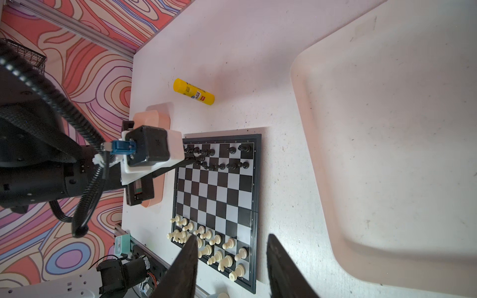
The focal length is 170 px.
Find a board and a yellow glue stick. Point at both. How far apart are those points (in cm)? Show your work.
Board: at (216, 197), depth ≈ 34.4 cm
Yellow glue stick: at (182, 87), depth ≈ 33.2 cm
Gap in the image plane ≈ 21.7 cm
Depth gap = 34.4 - 33.2 = 1.2 cm
Total distance = sqrt(gap in the image plane^2 + depth gap^2) = sqrt(21.7^2 + 1.2^2) = 21.7 cm
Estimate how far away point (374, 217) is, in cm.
20.3
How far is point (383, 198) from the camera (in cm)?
19.9
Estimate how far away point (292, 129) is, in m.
0.277
